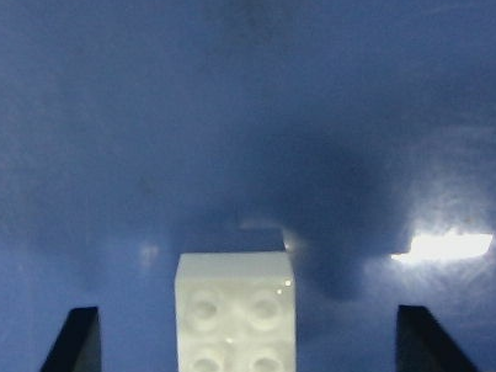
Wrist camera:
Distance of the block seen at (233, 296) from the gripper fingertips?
1.0 cm
